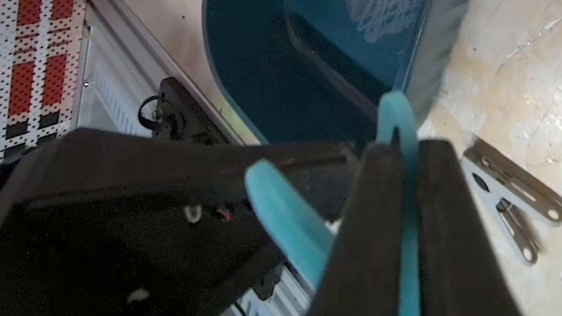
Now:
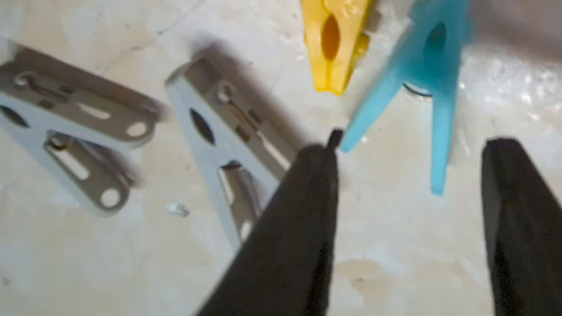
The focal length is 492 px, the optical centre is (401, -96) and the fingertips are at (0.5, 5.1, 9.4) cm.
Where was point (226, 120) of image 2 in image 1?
out of view
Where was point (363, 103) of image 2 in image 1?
out of view
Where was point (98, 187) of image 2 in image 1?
[521, 245]
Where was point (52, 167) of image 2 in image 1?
[499, 222]
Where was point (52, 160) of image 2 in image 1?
[499, 217]
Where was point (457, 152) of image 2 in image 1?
out of view
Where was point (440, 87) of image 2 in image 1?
out of view
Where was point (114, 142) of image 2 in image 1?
[540, 218]
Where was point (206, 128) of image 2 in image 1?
out of view
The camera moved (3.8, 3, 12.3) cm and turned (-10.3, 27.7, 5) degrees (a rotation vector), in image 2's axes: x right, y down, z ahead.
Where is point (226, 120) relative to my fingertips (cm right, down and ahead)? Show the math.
Match in image 1: out of view, so can't triangulate
Estimated depth ~ 13.6 cm
Right of the camera ~ -4.8 cm
Down from the camera ~ 5.6 cm
From the fingertips = (right, down, depth) - fingertips = (-4.8, 5.6, 13.6) - (0.5, 5.1, 9.4) = (-5.3, 0.5, 4.2) cm
Is that point where the fingertips would close? no
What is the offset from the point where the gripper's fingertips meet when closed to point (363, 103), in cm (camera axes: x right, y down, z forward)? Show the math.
Match in image 1: out of view, so can't triangulate
Estimated depth ~ 13.1 cm
Right of the camera ~ -1.0 cm
Down from the camera ~ 5.0 cm
From the fingertips = (right, down, depth) - fingertips = (-1.0, 5.0, 13.1) - (0.5, 5.1, 9.4) = (-1.5, -0.1, 3.7) cm
Is that point where the fingertips would close? no
